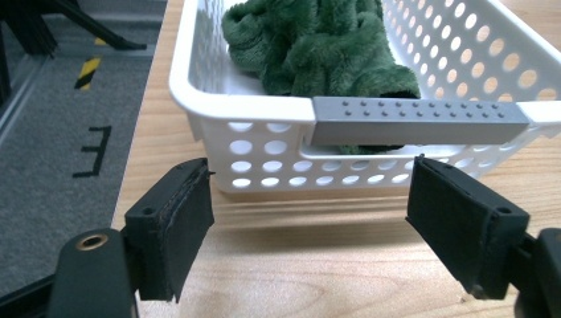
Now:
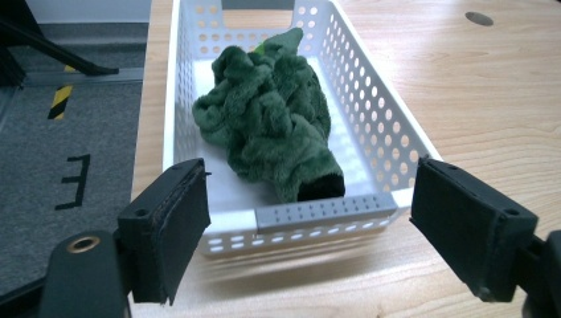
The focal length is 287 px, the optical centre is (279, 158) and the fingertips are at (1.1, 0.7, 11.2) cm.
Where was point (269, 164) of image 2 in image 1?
[323, 73]
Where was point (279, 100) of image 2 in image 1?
out of view
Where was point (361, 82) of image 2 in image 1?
[438, 5]
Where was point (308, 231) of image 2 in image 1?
[370, 172]
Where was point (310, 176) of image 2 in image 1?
[382, 87]
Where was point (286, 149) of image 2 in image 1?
[353, 42]
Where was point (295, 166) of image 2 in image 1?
[362, 73]
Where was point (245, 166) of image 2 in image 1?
[287, 82]
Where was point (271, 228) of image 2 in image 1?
[337, 127]
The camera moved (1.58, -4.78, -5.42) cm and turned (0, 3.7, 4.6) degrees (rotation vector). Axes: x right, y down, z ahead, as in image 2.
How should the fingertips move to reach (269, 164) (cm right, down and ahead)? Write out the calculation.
Match in image 1: (323, 73)
Lens distortion: small
Without the rotation = (323, 73) rotated by (0, -3.7, -4.6) degrees = (297, 71)
Disparity in y = 71 − 164 = -93 px
Pixels from centre = 71 − 158 = -87 px
Depth = (focal length × move down − pixels from centre × move ahead) / disparity = (287 × (-4.78) − (-87) × (-5.42)) / (-93) = (-1371.86 − 471.54) / (-93) = -1843.4 / (-93) = 19.8 cm
Right of the camera = (x − centre x) × depth / focal length = (269 − 279) × 19.8 / 287 = -0.7 cm
Down from the camera = (y − centre y) × depth / focal length = (164 − 158) × 19.8 / 287 = 0.4 cm
Offset = (right, down, depth) − fingertips = (-0.7, 0.4, 19.8) − (1.1, 0.7, 11.2) = (-1.8, -0.3, 8.6) cm
Between the fingers? no
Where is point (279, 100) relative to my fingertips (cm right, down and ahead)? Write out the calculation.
Match in image 1: out of view, so can't triangulate
Depth ≈ 19.4 cm
Right of the camera = (x − centre x) × depth / focal length = (279 − 279) × 19.4 / 287 = 0.0 cm
Down from the camera = (y − centre y) × depth / focal length = (100 − 158) × 19.4 / 287 = -3.9 cm
Offset = (right, down, depth) − fingertips = (0.0, -3.9, 19.4) − (1.1, 0.7, 11.2) = (-1.1, -4.6, 8.2) cm
Between the fingers? no
